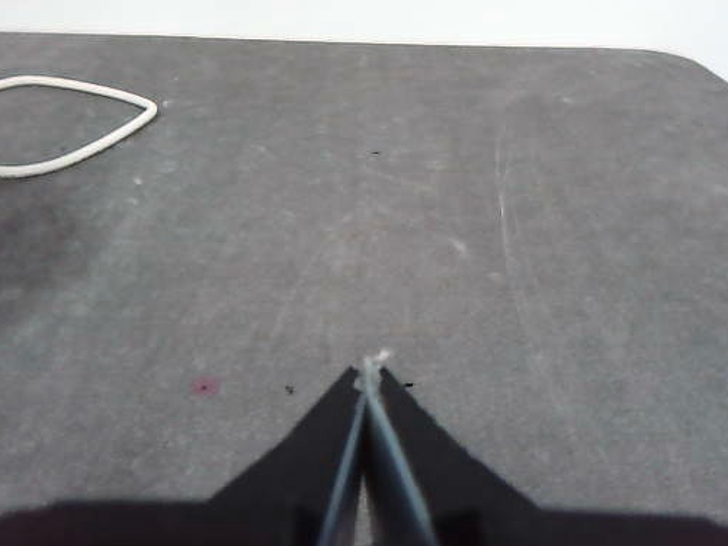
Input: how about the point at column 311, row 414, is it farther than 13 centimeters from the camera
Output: no
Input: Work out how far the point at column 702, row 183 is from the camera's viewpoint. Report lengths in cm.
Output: ~47.2 centimeters
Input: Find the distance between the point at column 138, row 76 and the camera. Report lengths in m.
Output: ~0.601 meters
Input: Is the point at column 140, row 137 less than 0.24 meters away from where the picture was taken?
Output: no
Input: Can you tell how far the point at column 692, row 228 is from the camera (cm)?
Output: ~41.7 centimeters
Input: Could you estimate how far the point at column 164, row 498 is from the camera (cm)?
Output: ~24.4 centimeters
